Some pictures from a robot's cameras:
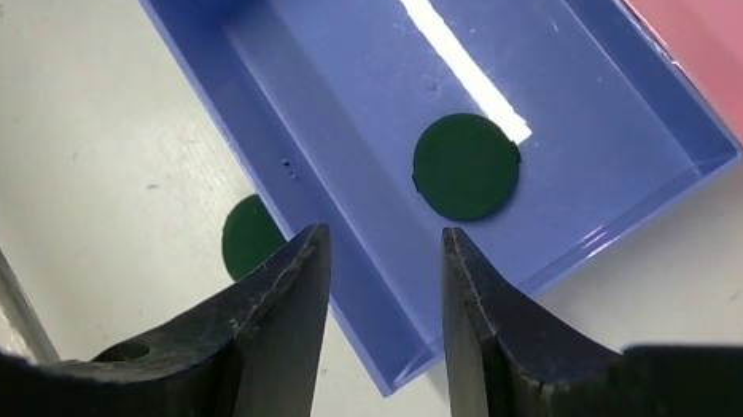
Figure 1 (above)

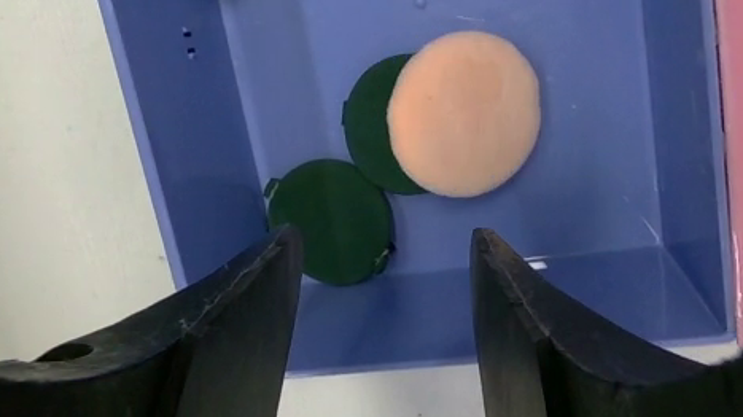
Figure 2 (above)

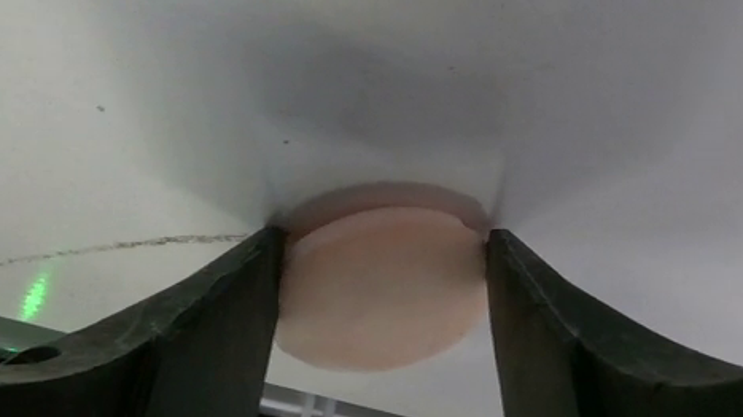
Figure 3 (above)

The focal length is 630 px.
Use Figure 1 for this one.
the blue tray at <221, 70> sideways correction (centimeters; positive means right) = -8.8
